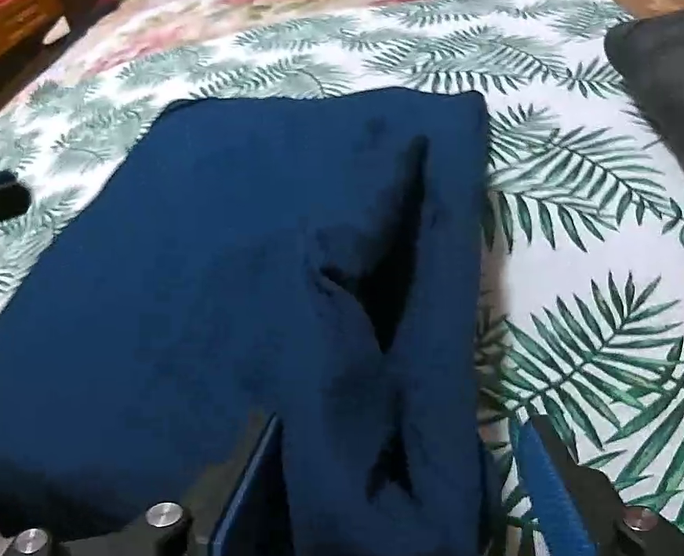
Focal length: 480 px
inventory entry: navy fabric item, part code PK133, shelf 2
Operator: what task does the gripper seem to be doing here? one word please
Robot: folding
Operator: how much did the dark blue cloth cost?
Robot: i can't tell what it cost from a photo.
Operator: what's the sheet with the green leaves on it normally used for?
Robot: it's normally used to cover a bed or another surface.
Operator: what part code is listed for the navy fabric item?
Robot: the part code listed is PK133.
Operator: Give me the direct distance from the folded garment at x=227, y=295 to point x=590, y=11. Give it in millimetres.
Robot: Close to 503 mm.
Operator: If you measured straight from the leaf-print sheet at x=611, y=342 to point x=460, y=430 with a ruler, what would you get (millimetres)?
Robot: That's roughly 91 mm.
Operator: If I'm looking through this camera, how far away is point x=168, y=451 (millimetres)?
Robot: Depth: 151 mm.
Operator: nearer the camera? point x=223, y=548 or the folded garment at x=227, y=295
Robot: Looks like point x=223, y=548.
